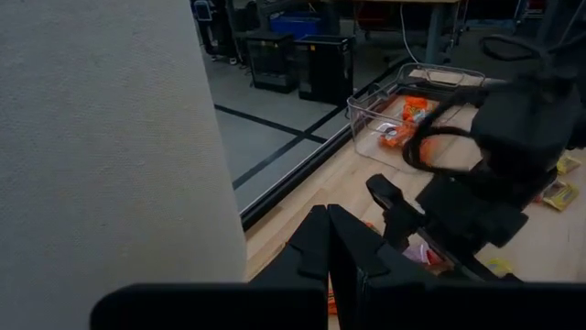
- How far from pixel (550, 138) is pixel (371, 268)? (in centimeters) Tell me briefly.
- Measured in 3D, the distance from pixel (371, 268) to pixel (550, 138) is 22.5 cm.
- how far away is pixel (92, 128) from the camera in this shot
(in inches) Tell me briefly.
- Pixel (92, 128) has a depth from the camera of 3.9 in.
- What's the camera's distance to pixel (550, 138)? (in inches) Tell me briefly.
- The distance between the lens and pixel (550, 138) is 8.2 in.
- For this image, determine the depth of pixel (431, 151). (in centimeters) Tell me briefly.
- Looking through the camera, pixel (431, 151) is about 55.5 cm away.
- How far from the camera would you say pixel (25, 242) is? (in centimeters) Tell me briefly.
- The range from the camera to pixel (25, 242) is 9.6 cm.
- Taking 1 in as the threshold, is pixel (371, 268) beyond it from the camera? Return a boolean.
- True
